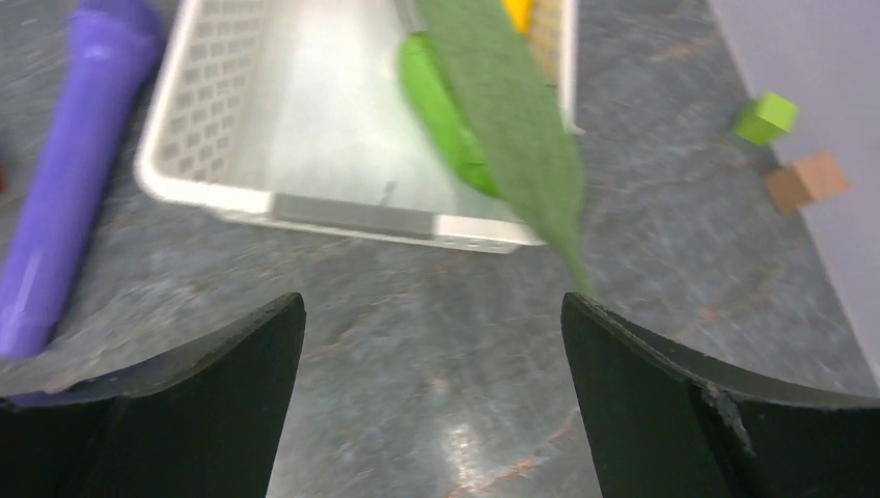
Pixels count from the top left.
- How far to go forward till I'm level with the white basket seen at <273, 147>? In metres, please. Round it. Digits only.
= 0.16
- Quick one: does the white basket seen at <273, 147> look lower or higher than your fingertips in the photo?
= higher
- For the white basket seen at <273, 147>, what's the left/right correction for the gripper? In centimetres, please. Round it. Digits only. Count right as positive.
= -11
